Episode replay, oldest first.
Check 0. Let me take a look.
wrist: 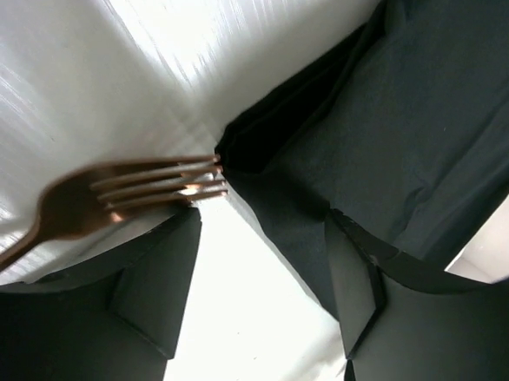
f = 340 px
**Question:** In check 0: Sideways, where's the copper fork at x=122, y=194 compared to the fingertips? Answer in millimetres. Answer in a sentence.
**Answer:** Centering the tool tip on the copper fork at x=122, y=194 calls for a sideways translation of 52 millimeters to the left.

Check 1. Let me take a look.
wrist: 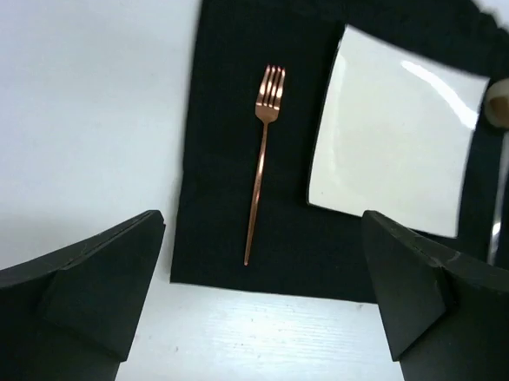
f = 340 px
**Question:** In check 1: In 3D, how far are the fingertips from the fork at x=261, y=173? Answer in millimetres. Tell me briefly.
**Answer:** Distance from the fingertips to the fork at x=261, y=173: 231 millimeters.

